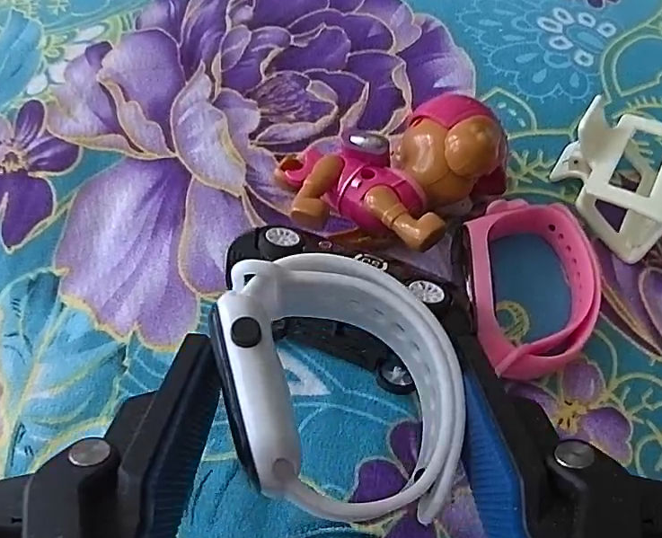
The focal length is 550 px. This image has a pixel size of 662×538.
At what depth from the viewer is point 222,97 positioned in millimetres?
225

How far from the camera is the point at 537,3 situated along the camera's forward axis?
0.828 feet

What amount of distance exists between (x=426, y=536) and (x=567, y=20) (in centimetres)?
24.6

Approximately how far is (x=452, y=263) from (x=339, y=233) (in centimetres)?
3.9

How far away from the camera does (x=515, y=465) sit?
0.256 feet

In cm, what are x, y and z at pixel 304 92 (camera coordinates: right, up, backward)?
(-1.2, 7.5, -22.7)

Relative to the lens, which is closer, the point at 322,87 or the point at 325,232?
the point at 325,232

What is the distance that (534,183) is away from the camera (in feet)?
0.665

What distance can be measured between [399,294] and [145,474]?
64mm

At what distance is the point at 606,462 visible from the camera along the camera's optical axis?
76 mm

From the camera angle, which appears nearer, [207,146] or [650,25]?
[207,146]

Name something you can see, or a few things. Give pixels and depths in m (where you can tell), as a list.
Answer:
- black toy car (280, 243)
- white wristwatch (249, 378): 0.096 m

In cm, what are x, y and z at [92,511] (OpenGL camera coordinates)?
(-3.4, -3.6, -6.9)

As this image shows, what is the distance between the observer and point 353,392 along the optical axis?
0.537 ft

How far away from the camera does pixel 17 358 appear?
0.166 m

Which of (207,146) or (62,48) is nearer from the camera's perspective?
(207,146)

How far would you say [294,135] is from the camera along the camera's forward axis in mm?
214

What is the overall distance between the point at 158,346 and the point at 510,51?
200 millimetres
